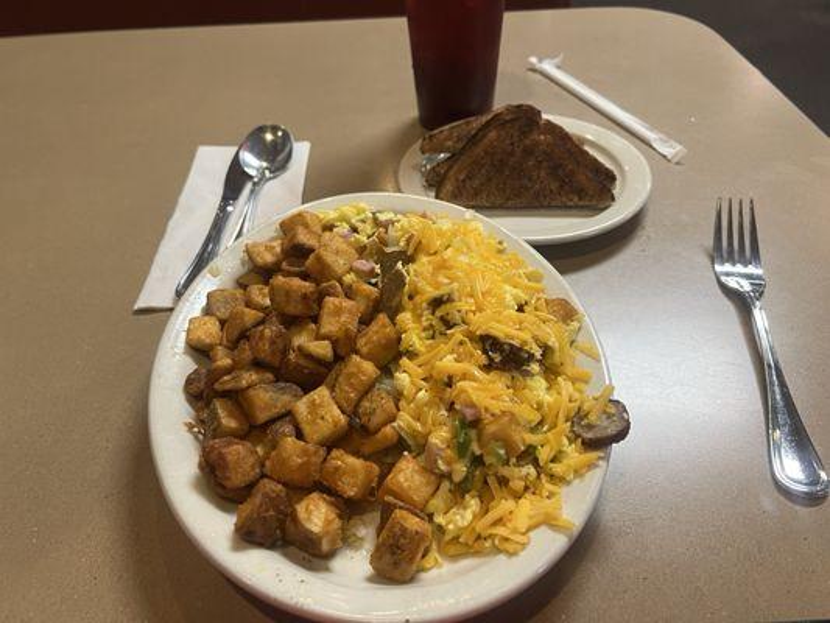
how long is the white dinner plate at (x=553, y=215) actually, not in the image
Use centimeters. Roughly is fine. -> Estimated 17 centimeters.
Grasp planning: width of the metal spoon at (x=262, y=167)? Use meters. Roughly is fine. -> Maybe 0.03 meters.
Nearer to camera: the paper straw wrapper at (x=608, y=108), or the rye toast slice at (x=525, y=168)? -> the rye toast slice
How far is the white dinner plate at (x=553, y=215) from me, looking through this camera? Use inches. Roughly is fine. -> Its depth is about 25 inches.
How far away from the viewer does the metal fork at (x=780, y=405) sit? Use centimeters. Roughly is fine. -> That's 53 centimeters.
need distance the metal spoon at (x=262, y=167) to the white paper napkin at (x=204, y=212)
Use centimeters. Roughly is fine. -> ~6 centimeters
